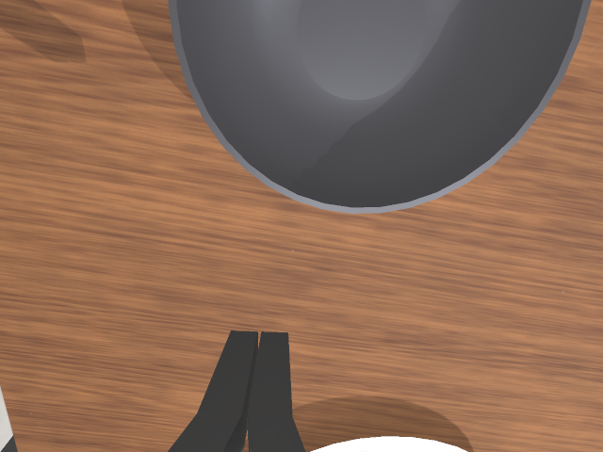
The distance between the lens and the point at (497, 282) is 23cm.
The distance from the camera to the point at (305, 427) comes out to 29cm.
Of the pair the point at (433, 104) and the point at (551, 278), the one farther out is the point at (551, 278).
In this image, the depth of the point at (498, 106) is roughly 15cm.
Comparing how far the point at (503, 49) and the point at (410, 450) are from the camera, the farther is the point at (410, 450).
